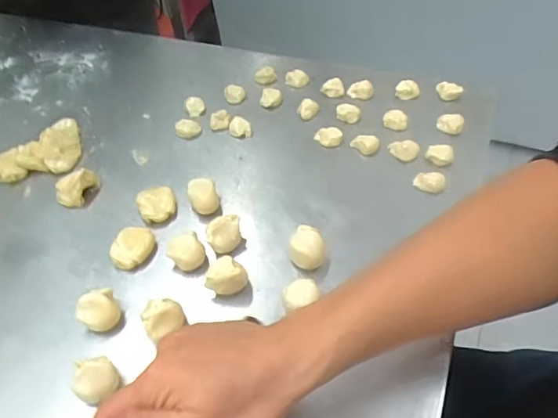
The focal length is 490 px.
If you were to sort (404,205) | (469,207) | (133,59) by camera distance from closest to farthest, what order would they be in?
(469,207), (404,205), (133,59)

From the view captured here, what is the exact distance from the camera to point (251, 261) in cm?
48.1

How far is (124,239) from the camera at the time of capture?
0.485 m

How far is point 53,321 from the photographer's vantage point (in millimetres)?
454

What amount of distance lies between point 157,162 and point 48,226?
5.35 inches

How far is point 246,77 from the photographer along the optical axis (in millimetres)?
660

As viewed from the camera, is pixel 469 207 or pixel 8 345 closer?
pixel 469 207

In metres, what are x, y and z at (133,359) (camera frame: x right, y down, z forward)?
(-0.128, 0.133, 0.436)

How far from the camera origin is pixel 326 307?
0.327 m

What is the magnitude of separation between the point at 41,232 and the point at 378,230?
1.153 feet

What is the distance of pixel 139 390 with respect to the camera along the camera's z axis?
11.64 inches

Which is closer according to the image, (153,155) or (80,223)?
(80,223)

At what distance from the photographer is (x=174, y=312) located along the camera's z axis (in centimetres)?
42.5

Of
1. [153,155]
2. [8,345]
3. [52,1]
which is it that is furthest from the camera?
[52,1]

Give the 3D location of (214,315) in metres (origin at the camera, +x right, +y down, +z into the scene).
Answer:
(-0.061, 0.099, 0.463)

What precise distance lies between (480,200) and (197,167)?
1.071 ft

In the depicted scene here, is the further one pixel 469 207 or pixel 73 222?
pixel 73 222

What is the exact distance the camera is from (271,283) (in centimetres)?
45.5

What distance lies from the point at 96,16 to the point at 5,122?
0.513m

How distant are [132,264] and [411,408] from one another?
0.281 m

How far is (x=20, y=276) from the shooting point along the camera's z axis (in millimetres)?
491

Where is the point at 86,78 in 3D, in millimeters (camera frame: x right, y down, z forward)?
(-270, -183, 695)

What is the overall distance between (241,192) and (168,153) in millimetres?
117
